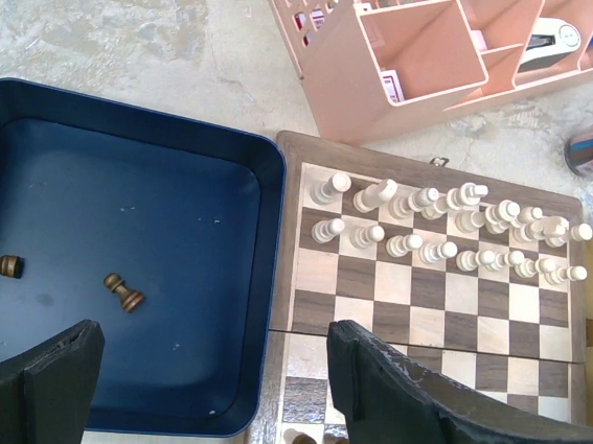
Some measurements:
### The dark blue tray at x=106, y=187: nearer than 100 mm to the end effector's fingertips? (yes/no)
No.

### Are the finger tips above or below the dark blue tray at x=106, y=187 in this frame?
Below.

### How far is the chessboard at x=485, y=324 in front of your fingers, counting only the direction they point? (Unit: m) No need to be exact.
0.11 m.

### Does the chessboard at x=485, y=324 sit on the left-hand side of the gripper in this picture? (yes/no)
No.

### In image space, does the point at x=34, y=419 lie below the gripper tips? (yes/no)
Yes.

